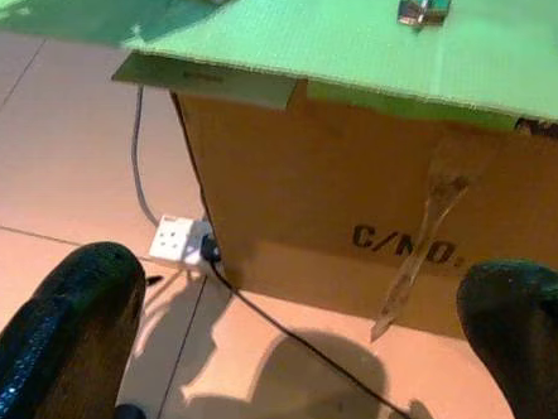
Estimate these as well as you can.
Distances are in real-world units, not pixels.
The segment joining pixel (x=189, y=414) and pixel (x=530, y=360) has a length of 0.71 metres.
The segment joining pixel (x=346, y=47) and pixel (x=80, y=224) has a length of 0.73 metres.
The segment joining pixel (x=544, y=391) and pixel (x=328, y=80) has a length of 0.21 metres.
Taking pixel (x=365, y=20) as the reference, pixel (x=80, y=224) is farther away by 0.59 metres.
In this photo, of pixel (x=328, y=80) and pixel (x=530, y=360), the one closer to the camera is pixel (x=530, y=360).
